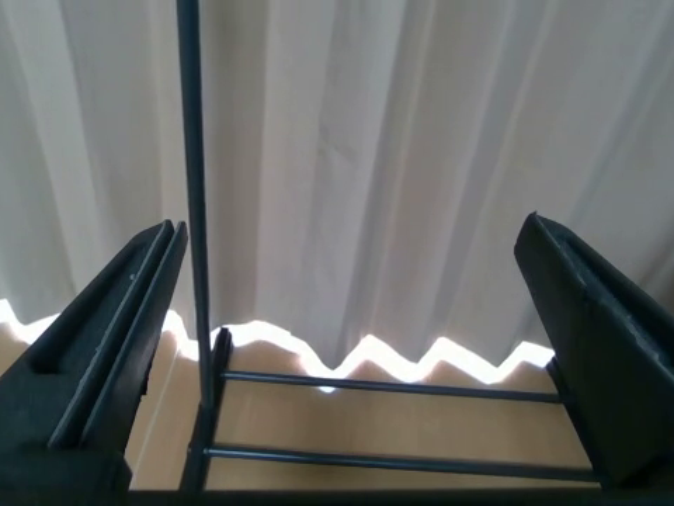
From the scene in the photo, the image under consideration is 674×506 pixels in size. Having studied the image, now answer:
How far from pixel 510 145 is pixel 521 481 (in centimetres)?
58.3

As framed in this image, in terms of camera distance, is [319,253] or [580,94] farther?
[319,253]

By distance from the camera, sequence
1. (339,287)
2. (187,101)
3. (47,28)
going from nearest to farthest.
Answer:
(187,101) < (47,28) < (339,287)

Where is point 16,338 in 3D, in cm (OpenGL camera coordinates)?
(-69.0, -18.3, -94.7)

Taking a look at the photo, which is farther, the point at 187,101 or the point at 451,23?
the point at 451,23

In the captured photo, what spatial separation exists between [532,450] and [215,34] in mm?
891

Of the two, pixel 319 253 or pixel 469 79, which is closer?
pixel 469 79

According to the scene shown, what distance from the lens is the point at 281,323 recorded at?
39.24 inches

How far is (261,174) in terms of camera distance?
2.612ft

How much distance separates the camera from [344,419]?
2.889 feet

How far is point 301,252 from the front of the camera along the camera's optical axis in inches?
34.01

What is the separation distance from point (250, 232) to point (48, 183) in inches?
14.47

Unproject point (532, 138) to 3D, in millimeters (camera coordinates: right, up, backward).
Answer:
(297, 175, -713)

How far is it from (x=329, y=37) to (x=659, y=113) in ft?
1.634

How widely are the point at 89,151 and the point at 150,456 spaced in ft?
1.715

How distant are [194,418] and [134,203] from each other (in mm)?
408

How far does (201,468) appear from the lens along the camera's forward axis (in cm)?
75.8

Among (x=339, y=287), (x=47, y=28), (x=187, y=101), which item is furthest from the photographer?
(x=339, y=287)

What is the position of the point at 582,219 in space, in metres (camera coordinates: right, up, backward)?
(0.410, 0.056, -0.790)

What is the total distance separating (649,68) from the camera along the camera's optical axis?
2.046 feet

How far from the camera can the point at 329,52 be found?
0.644 metres

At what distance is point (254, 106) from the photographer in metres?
0.707

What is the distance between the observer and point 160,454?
785mm
